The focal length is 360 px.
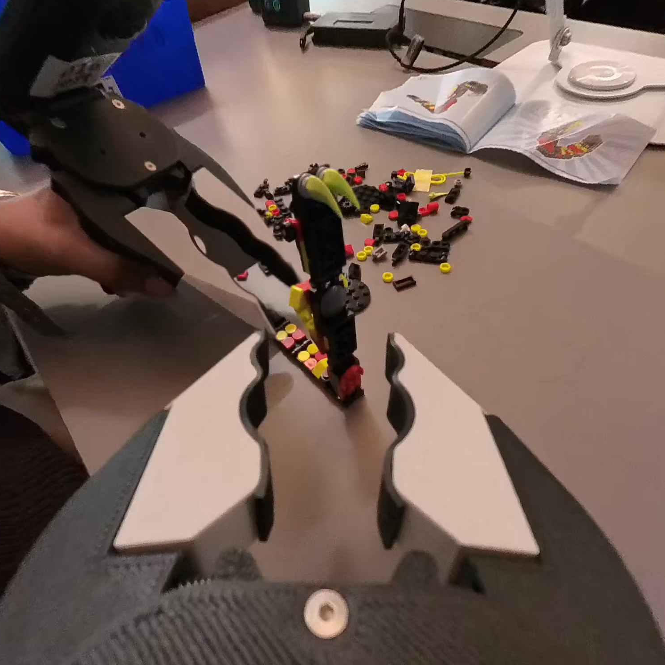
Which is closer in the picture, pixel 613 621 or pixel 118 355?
pixel 613 621

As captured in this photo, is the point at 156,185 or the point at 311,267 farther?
the point at 156,185

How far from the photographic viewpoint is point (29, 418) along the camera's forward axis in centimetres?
29.5

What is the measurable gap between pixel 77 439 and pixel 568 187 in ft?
1.404

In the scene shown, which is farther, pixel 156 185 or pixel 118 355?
pixel 118 355

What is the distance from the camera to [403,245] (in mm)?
298

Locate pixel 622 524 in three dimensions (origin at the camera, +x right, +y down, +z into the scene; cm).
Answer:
(14.1, 9.5, 16.7)

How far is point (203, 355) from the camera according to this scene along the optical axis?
256mm

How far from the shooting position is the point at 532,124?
0.369 metres

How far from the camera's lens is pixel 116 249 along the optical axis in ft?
0.628

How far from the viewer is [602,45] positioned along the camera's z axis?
1.572ft

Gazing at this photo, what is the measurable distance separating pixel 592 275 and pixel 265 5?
67.9 cm

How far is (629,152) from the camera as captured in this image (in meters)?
0.337

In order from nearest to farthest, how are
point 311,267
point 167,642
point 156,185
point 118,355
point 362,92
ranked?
1. point 167,642
2. point 311,267
3. point 156,185
4. point 118,355
5. point 362,92

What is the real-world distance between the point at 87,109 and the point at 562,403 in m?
0.312

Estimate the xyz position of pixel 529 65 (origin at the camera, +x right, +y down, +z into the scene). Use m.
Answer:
(0.233, -0.311, 0.462)

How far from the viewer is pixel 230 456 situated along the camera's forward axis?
76mm

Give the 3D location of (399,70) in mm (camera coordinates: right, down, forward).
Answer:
(86, -335, 504)

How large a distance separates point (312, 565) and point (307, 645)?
148 mm

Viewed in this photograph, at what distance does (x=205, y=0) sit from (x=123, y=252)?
79.6 cm

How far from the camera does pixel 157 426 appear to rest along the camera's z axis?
8.4 centimetres

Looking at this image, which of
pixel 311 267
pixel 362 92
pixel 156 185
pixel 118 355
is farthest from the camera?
pixel 362 92

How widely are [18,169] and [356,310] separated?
0.476 metres
